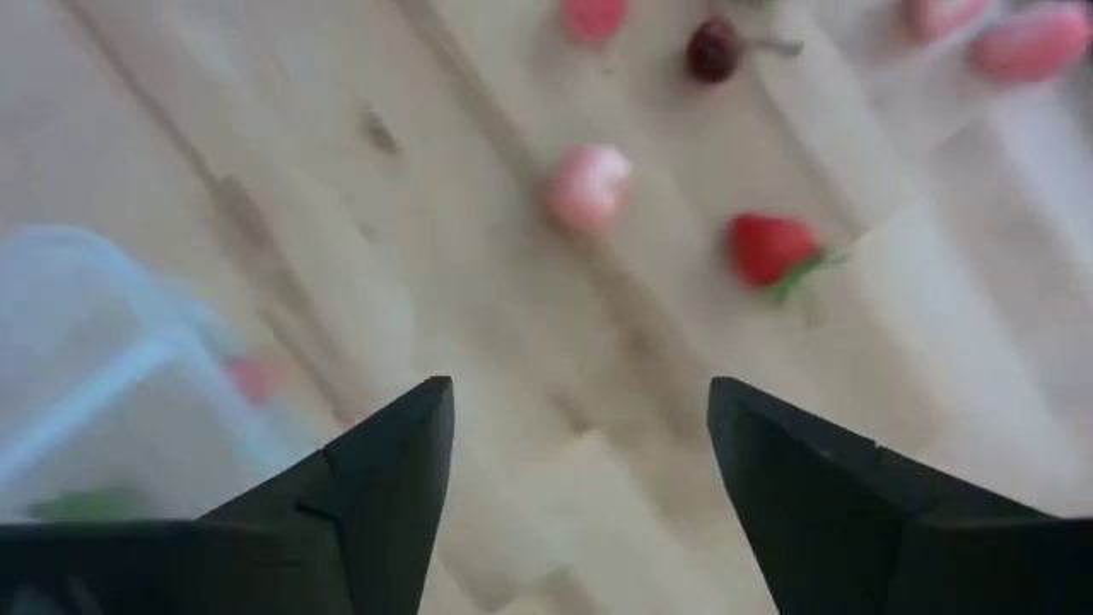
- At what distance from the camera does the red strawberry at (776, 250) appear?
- The red strawberry at (776, 250) sits about 232 millimetres away.
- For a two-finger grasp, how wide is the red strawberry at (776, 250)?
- It's about 34 millimetres across.
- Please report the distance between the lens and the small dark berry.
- Roughly 229 millimetres.
